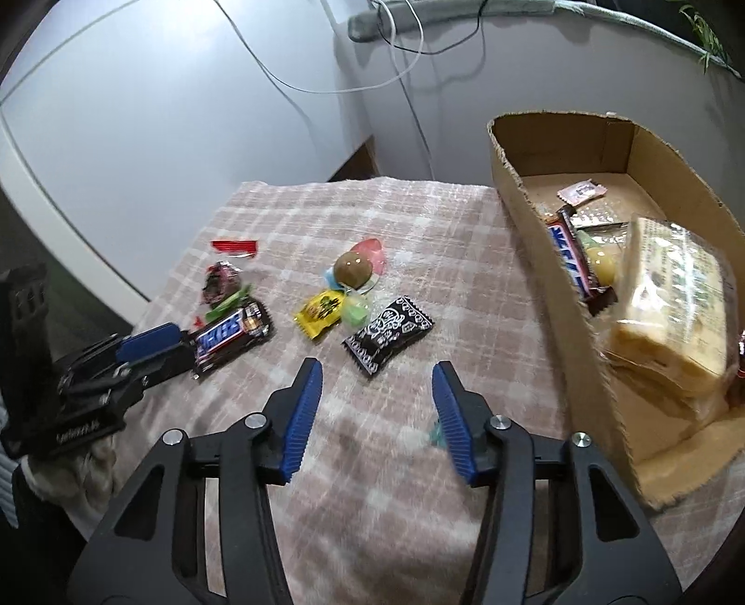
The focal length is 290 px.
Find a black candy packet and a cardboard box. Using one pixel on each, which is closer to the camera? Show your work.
Black candy packet: at (402, 322), depth ≈ 16.7 cm
Cardboard box: at (544, 152), depth ≈ 19.6 cm
Depths: 16.7 < 19.6
Closer to the camera: black candy packet
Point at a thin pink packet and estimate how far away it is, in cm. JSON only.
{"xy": [580, 192], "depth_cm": 17.7}
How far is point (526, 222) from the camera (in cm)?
14.3
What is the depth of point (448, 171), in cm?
64.7
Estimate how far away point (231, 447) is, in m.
0.060
